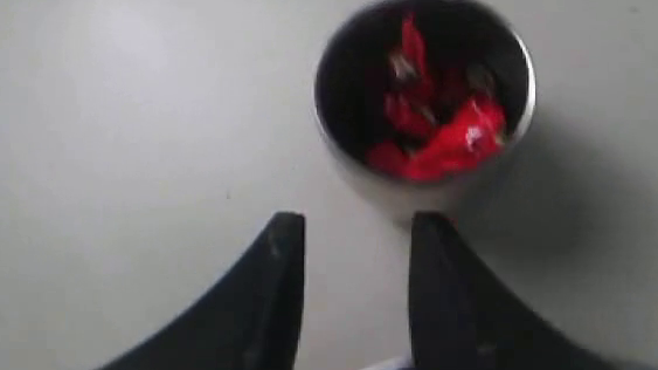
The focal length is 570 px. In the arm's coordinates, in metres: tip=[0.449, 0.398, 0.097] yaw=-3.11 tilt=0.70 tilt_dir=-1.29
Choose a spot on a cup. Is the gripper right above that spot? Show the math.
Cup: pixel (423, 89)
Spot straight below the gripper: (412, 270)
Offset right in the image ≈ 0.010 m
Offset up in the image ≈ 0.056 m
Image right, in the arm's axes = (cos(yaw), sin(yaw)) = (cos(-3.11), sin(-3.11)) = (-1.000, -0.032)
Image up, in the arm's axes = (-sin(yaw), cos(yaw)) = (0.032, -1.000)
Move = offset right × image right + offset up × image up = 0.010 × (-1.000, -0.032) + 0.056 × (0.032, -1.000) = (-0.008, -0.056) m
New position = tip + move = (0.449, 0.398) + (-0.008, -0.056) = (0.441, 0.342) m
Distance to move = √((-0.008)² + (-0.056)²) = 0.057 m
Lined up (within 0.02 m)? 0.057 ≥ 0.02, so no
